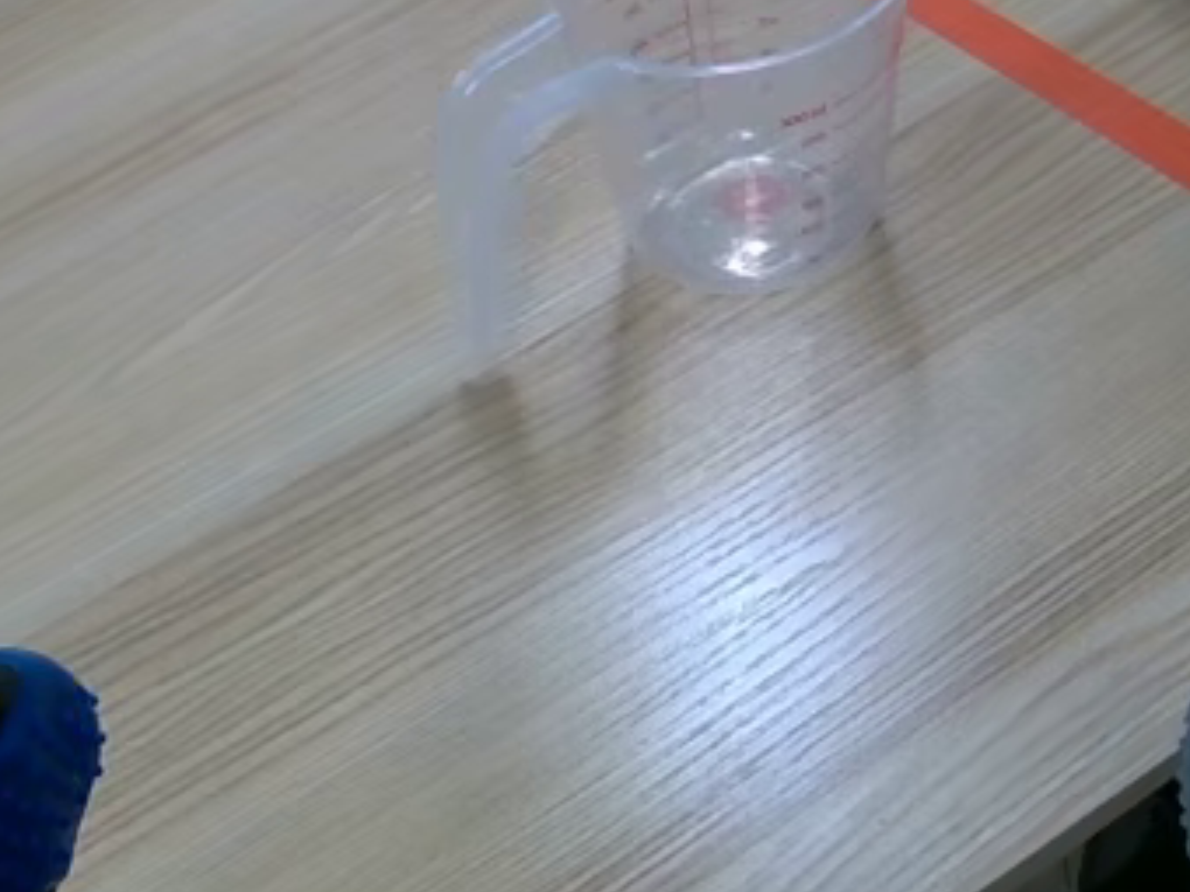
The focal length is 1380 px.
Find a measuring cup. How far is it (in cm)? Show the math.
Position in the image: (743, 78)
Edges: (441, 151), (901, 31)
Size in pixels = sqrt((901 - 441)**2 + (151 - 31)**2) = 475 px
Actual size ~ 11.6 cm
Distance from the camera = focal length * actual size / size in pixels = 1380 * 11.6 / 475 = 33.7 cm
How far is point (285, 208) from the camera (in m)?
0.454
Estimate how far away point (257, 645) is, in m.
0.358
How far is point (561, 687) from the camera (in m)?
0.335
